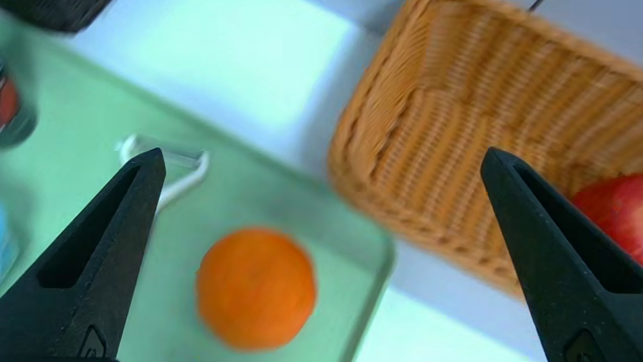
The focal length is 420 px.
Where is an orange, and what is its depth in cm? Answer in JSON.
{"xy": [255, 288], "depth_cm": 22.1}
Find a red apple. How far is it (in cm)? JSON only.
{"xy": [642, 227], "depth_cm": 25.4}
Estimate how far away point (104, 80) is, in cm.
33.3
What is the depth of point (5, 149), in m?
0.30
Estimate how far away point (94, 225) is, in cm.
8.9
